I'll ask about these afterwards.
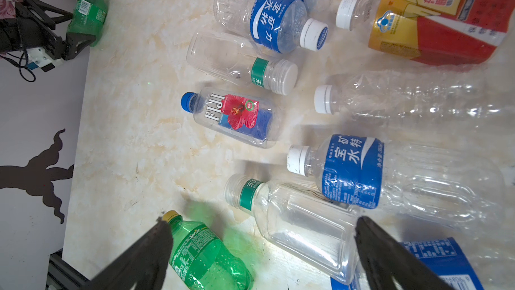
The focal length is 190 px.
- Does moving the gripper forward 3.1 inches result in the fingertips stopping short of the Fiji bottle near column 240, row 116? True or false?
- True
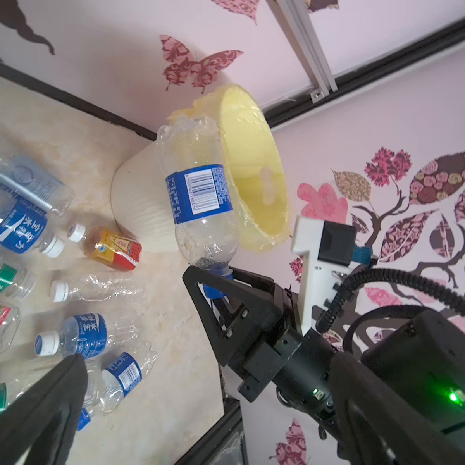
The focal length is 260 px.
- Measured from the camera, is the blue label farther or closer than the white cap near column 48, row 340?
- Closer
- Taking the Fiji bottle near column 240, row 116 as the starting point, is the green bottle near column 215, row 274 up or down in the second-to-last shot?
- Down
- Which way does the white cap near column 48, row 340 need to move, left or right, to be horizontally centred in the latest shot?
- Right
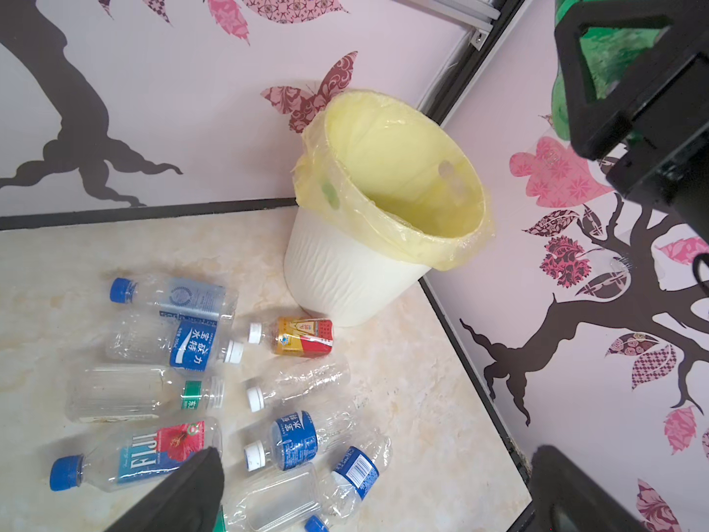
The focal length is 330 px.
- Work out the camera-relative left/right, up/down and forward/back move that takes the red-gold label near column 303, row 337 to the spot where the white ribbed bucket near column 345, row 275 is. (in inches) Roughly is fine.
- 3 inches right; 4 inches up; 2 inches back
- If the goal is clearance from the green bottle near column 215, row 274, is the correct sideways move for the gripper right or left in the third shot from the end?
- Right
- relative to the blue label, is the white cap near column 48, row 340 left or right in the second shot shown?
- Left
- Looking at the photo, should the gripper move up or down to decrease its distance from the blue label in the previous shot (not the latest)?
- Up
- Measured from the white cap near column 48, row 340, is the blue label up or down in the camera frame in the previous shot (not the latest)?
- Up
